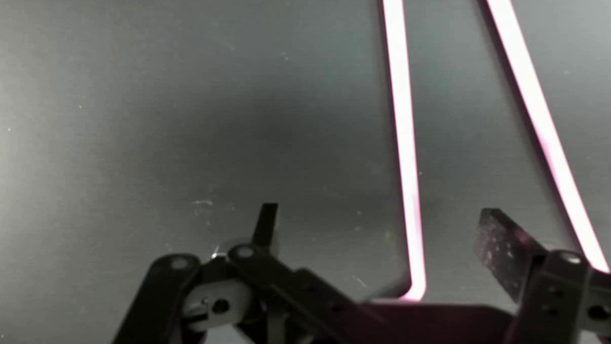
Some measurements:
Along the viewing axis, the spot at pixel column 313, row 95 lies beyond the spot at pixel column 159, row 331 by 82 mm.
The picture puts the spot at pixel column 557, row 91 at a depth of 163 mm.
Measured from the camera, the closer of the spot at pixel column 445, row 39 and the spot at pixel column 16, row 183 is the spot at pixel column 445, row 39.
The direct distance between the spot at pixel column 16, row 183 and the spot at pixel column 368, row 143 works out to 169 mm.
